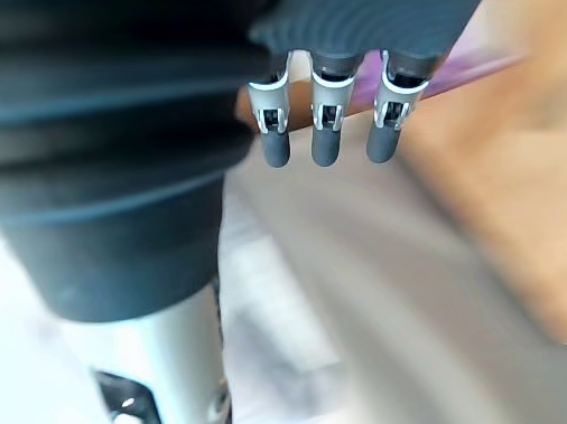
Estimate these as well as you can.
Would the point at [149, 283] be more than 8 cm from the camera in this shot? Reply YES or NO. NO
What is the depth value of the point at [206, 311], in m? 0.072 m
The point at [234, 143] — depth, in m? 0.060 m
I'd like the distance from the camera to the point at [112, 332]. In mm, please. 64 mm
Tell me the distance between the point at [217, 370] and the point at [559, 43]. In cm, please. 25.2 cm
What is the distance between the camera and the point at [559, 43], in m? 0.196 m
